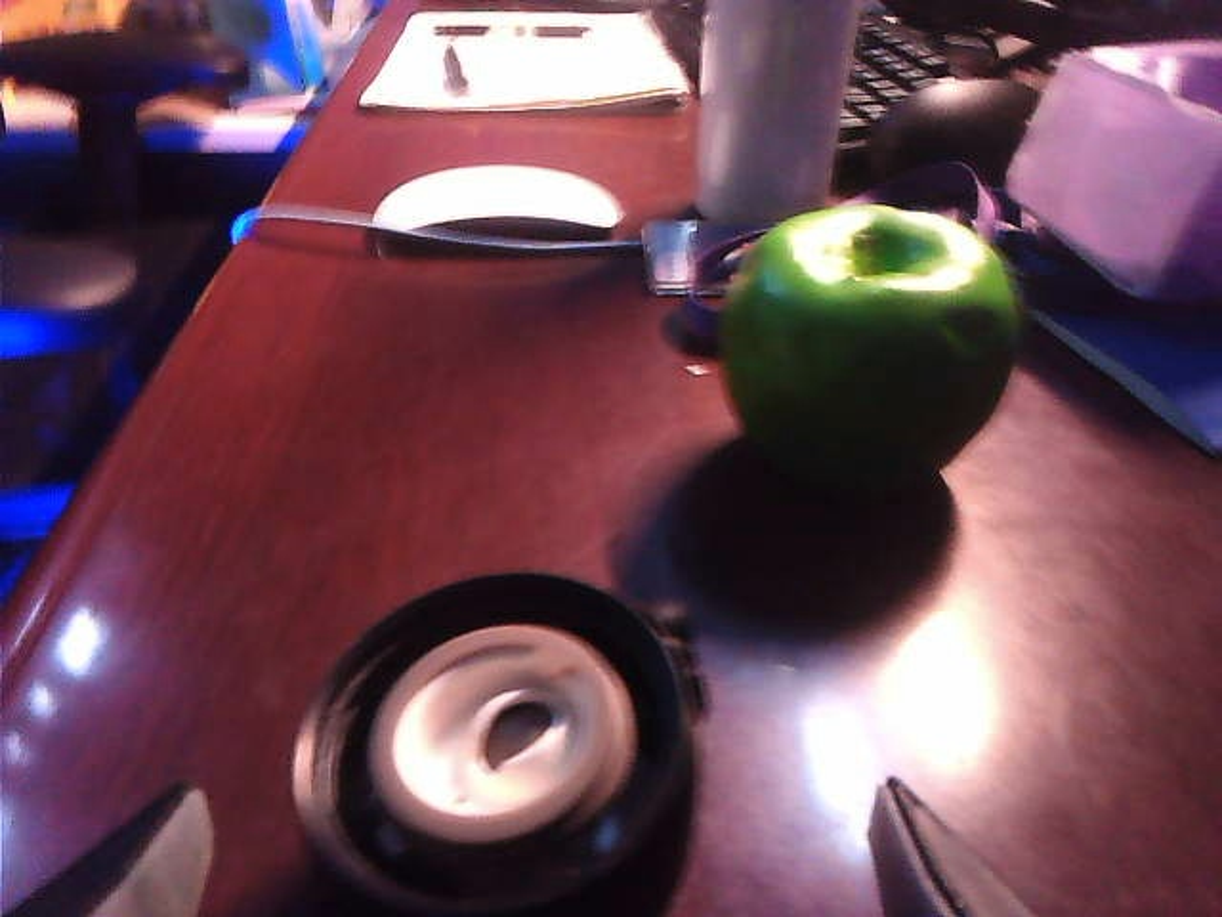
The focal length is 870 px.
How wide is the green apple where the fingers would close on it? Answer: roughly 7.4 cm
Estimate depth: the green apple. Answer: About 20.9 cm from the camera.
